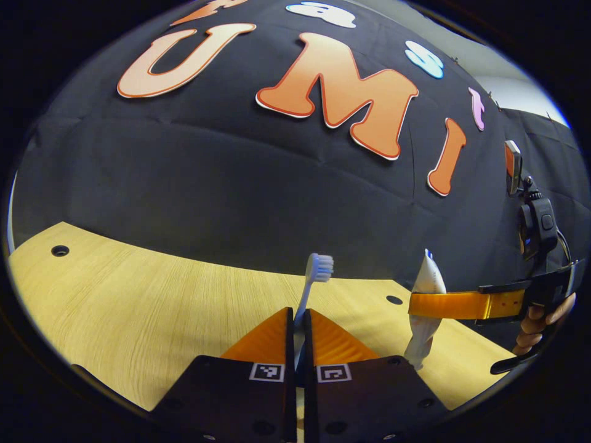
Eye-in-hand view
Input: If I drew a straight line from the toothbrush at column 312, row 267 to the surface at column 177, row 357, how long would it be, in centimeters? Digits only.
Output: 22.3
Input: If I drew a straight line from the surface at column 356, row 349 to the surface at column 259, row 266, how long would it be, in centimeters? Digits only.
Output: 40.9
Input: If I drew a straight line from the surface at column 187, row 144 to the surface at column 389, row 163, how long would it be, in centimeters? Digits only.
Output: 48.7
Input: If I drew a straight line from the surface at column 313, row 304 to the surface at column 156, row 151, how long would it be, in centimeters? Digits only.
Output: 49.2
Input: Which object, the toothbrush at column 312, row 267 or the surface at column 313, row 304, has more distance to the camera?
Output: surface at column 313, row 304
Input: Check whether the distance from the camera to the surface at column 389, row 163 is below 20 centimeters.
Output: No
